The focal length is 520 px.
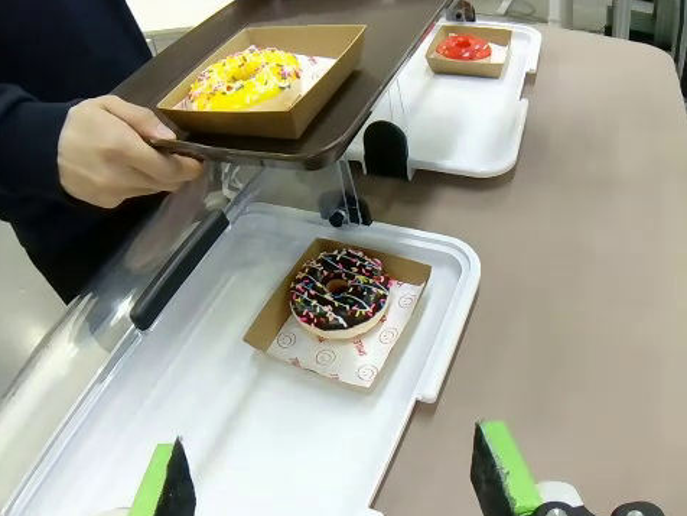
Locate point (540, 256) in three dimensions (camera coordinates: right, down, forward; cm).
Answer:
(20.6, -0.3, 52.1)

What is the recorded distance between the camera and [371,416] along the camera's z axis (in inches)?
16.41

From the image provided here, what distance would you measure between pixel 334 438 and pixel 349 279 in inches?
5.78

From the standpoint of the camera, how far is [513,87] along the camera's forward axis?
73.5 cm

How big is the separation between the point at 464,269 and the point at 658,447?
0.245 meters

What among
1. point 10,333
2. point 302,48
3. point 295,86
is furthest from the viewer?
point 10,333

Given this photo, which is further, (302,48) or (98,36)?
(98,36)

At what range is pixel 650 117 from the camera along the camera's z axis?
0.669 m

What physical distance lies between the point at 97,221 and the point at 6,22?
29.8 centimetres

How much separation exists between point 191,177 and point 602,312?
39.2 centimetres

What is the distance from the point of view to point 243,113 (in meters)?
0.361

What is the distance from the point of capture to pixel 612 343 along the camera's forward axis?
43.9 centimetres

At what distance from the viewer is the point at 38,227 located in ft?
2.029

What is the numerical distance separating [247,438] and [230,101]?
277mm

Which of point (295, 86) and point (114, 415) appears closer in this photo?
point (295, 86)

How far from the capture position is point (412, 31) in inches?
18.66

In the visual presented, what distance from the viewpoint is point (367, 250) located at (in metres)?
0.513

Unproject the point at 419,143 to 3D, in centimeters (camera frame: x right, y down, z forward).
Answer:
(9.9, -14.9, 66.7)

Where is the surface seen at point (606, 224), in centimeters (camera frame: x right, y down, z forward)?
(29.7, -4.0, 53.8)

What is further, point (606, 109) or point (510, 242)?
point (606, 109)

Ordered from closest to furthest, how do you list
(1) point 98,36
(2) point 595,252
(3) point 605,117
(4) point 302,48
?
(4) point 302,48
(2) point 595,252
(1) point 98,36
(3) point 605,117

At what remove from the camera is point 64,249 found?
0.657m

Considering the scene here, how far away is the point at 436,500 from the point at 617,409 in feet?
0.575
